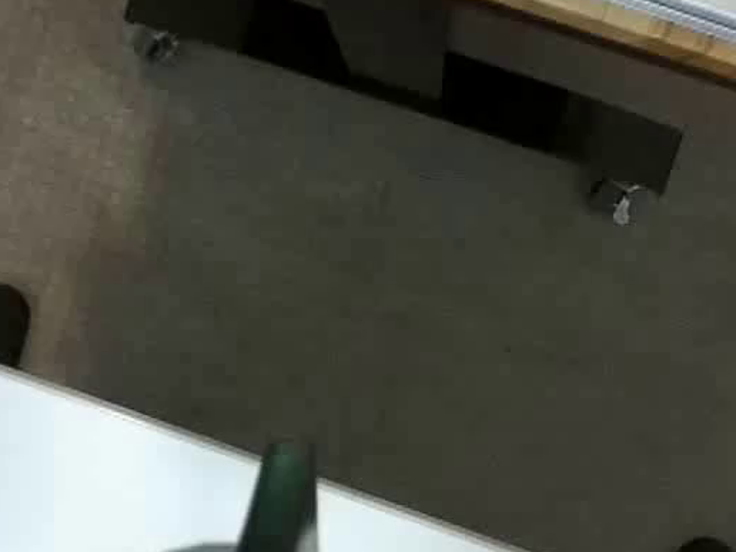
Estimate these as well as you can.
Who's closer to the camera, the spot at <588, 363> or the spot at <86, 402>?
the spot at <86, 402>
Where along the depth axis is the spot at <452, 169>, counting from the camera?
4 ft
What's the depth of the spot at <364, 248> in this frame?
4 ft
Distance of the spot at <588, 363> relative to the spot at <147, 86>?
2 ft
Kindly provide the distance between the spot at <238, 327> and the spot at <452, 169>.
1 ft
